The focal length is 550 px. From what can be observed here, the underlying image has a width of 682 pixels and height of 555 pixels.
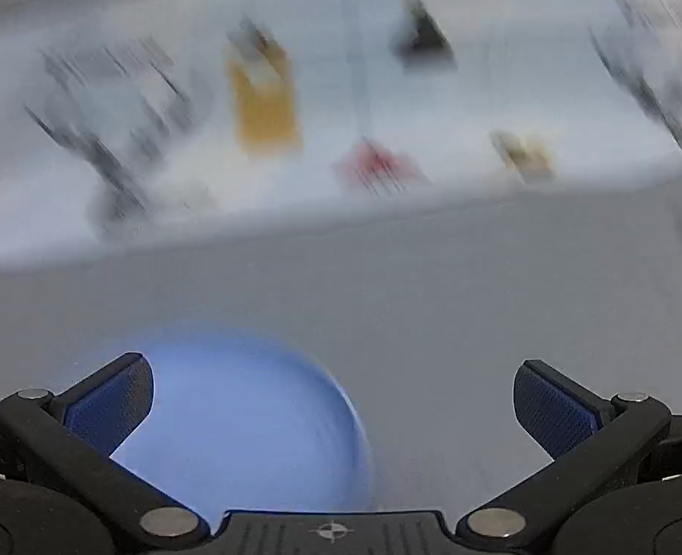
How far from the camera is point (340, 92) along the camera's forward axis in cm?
55.1

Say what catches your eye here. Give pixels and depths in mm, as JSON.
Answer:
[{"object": "plate", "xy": [258, 424], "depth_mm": 318}]

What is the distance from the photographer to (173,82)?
530 millimetres

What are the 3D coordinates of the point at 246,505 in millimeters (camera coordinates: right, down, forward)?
(-50, 122, 277)

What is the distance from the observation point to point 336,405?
308mm

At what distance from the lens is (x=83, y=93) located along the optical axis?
20.41 inches

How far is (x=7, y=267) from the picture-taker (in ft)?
1.471

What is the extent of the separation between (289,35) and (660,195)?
38.9 cm

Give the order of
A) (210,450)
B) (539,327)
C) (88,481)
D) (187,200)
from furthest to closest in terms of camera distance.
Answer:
(187,200)
(539,327)
(210,450)
(88,481)

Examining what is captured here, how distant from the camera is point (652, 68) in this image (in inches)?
21.86

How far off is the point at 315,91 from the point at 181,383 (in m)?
0.340

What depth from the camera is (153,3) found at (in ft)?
1.587

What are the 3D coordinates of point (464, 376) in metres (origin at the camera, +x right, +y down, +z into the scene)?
(0.076, 0.061, 0.333)

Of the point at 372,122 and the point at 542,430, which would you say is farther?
the point at 372,122

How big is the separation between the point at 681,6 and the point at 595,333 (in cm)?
46.7

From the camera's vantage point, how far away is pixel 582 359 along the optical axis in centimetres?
32.9

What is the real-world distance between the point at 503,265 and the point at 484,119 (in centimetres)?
22.5
